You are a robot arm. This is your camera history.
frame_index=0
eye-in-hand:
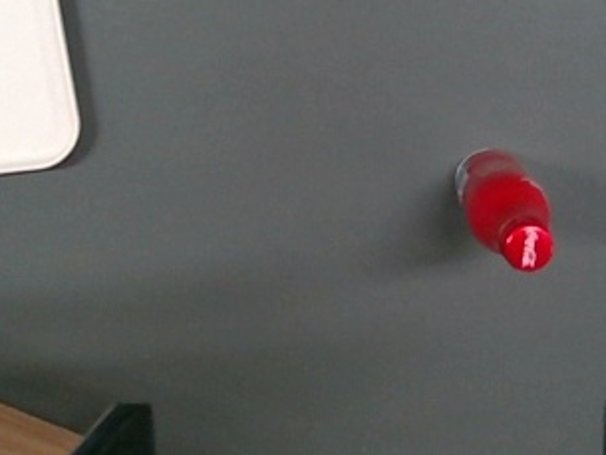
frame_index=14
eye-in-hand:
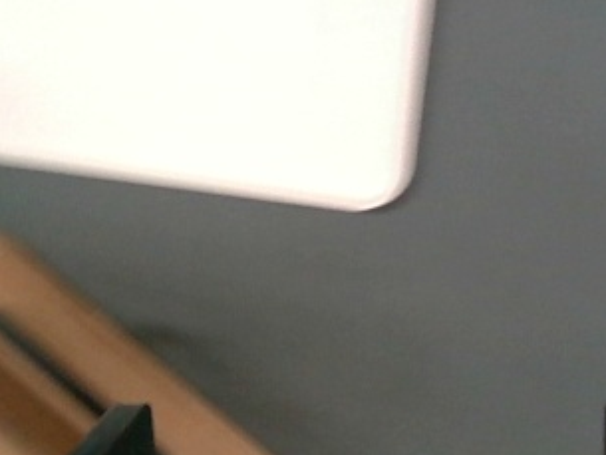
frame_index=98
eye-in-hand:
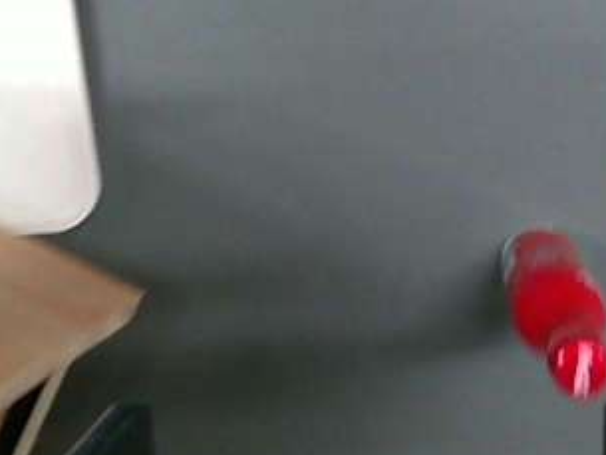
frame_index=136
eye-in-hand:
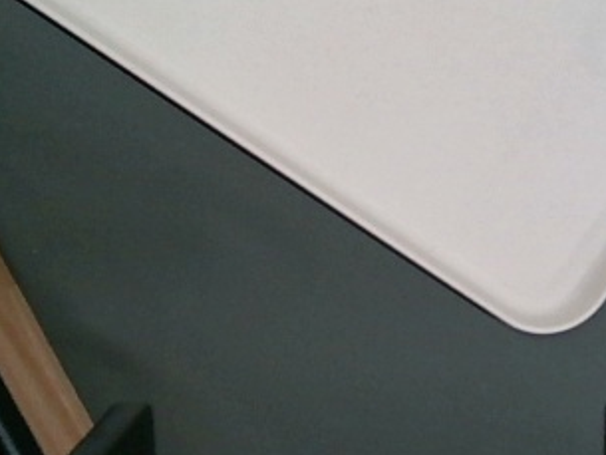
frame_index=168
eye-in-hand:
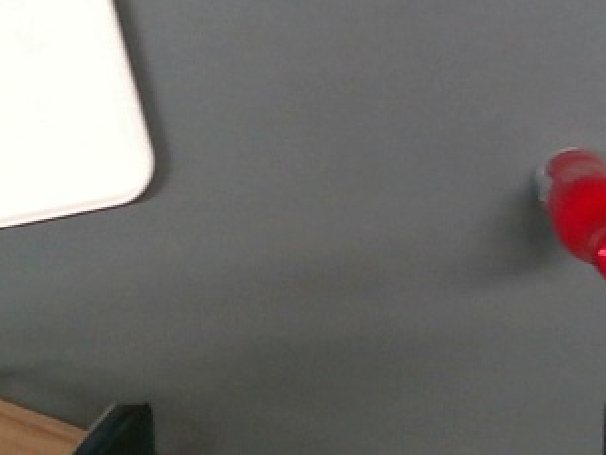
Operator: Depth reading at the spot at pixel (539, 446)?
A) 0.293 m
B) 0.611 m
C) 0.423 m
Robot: B)
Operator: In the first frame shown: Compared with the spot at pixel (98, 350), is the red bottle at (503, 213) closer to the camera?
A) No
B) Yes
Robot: B)
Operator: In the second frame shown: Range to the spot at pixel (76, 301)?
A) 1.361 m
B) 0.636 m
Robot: B)
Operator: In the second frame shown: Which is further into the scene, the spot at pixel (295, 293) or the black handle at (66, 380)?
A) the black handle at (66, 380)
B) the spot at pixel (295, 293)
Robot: B)
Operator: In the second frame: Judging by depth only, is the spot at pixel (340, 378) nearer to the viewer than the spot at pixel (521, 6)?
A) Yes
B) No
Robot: B)
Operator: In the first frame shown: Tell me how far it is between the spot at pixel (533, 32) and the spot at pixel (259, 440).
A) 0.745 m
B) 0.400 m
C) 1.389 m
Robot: B)
